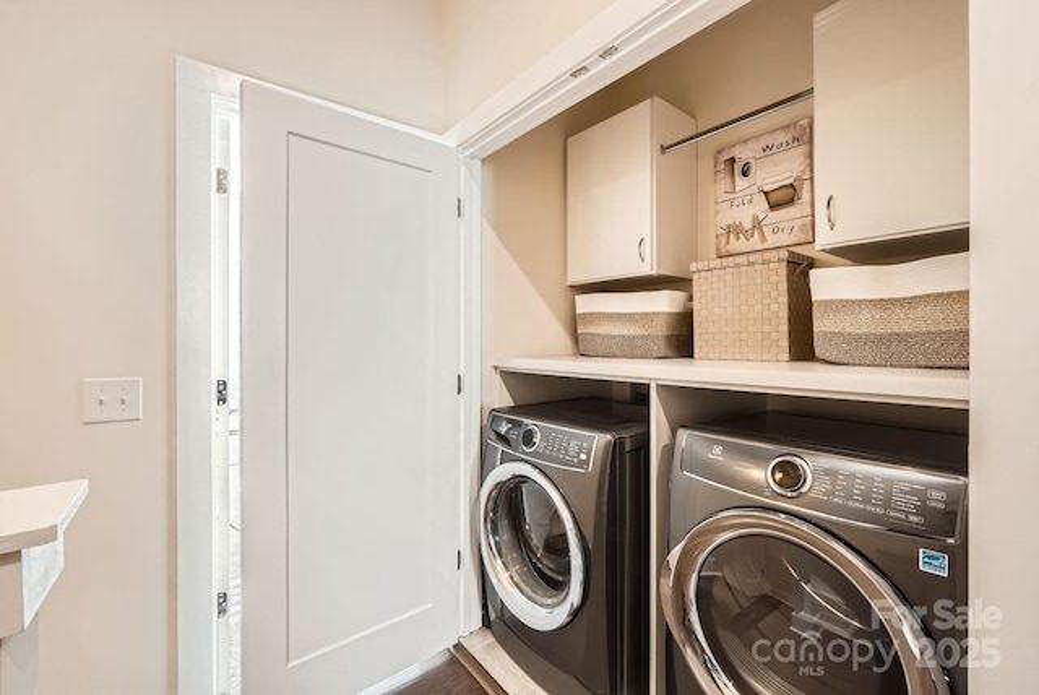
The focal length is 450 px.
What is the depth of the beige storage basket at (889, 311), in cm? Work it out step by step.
Endpoints: (812, 311), (969, 311)
Real size ≈ 37.5 cm
Apparent size = 969 − 812 = 157 px
Distance from the camera = focal length × real size ÷ apparent size = 450 × 37.5 ÷ 157 = 107.5 cm
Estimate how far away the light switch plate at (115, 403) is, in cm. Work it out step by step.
Endpoints: (80, 400), (143, 400)
Real size ≈ 18.0 cm
Apparent size = 143 − 80 = 63 px
Distance from the camera = focal length × real size ÷ apparent size = 450 × 18.0 ÷ 63 = 128.6 cm
